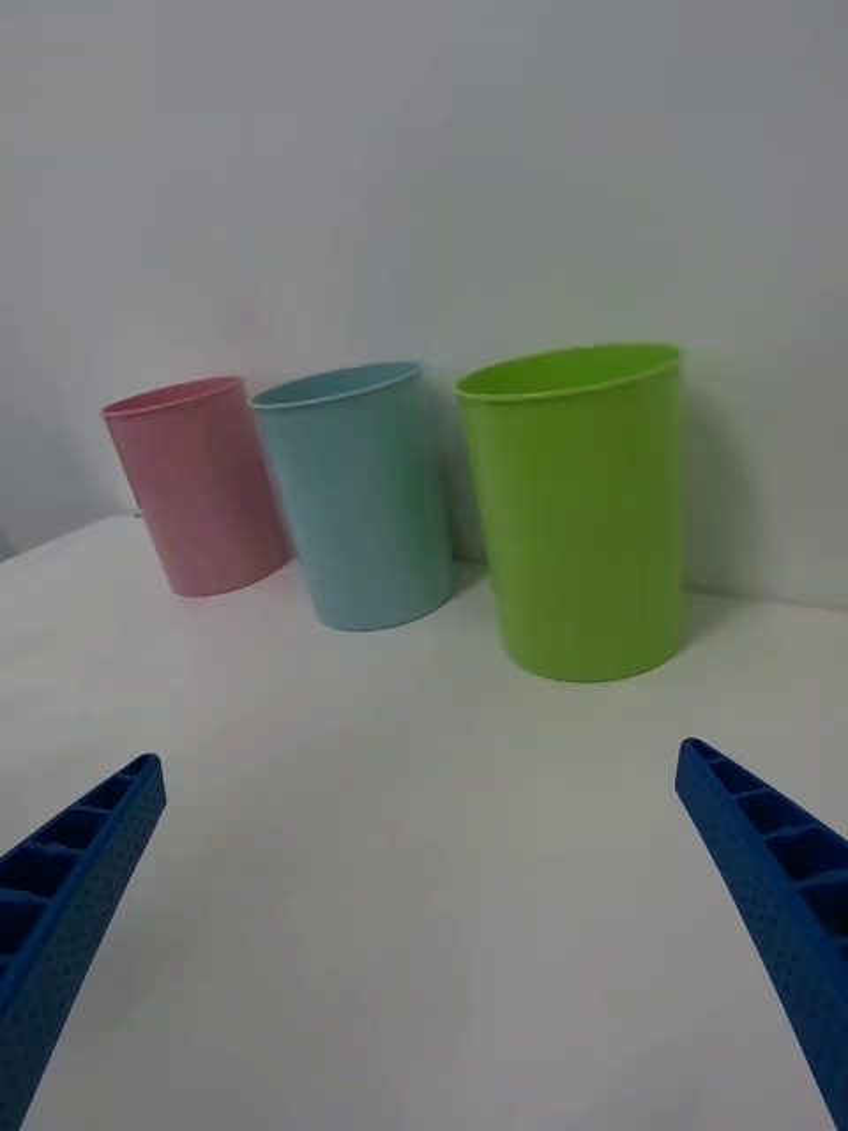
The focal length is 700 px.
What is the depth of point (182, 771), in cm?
51.6
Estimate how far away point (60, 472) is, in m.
1.284
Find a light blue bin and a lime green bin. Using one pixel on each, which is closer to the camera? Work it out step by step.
Light blue bin: at (357, 495), depth ≈ 60.2 cm
Lime green bin: at (580, 511), depth ≈ 46.5 cm
Depths: 46.5 < 60.2
Answer: lime green bin
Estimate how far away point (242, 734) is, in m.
0.545
